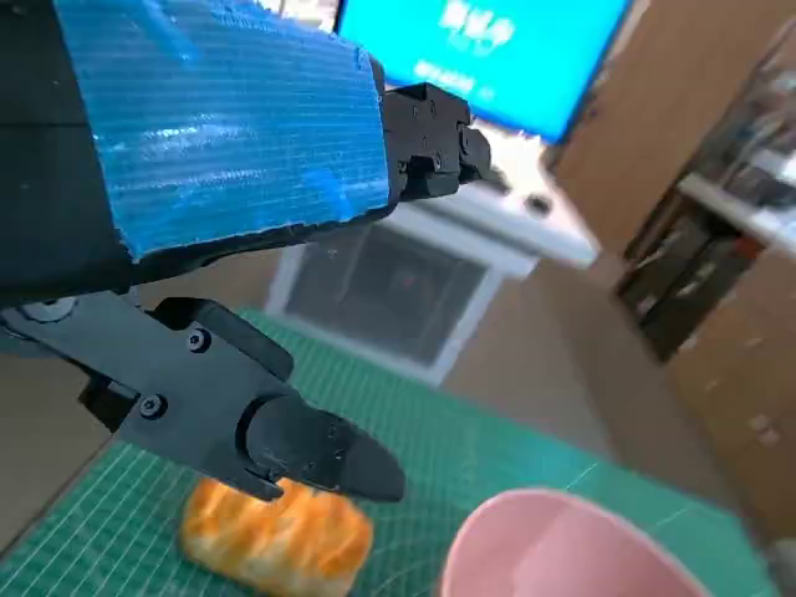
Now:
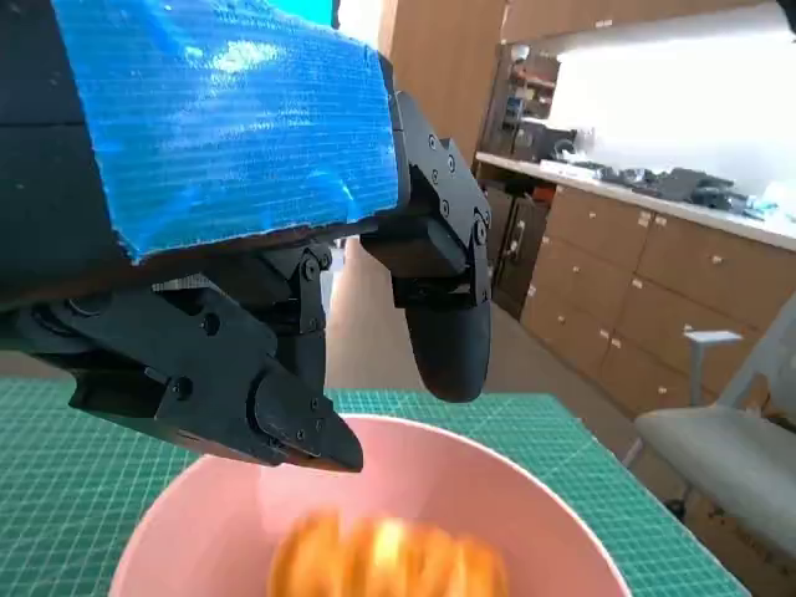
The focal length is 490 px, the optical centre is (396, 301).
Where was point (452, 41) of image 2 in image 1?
[704, 49]
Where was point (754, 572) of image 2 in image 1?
out of view
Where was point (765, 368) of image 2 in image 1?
out of view
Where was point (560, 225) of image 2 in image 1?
[753, 290]
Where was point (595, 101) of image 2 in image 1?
out of view
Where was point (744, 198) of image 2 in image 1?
out of view
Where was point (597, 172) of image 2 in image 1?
out of view
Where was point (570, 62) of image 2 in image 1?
out of view
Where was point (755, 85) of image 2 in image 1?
out of view
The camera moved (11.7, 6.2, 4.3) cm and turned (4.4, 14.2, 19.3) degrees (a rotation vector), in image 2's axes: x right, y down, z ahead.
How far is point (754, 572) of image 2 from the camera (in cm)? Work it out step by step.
Match in image 1: out of view, so can't triangulate
Depth by eye: about 116.8 cm
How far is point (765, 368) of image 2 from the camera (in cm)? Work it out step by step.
Match in image 1: out of view, so can't triangulate
Depth by eye: about 119.4 cm
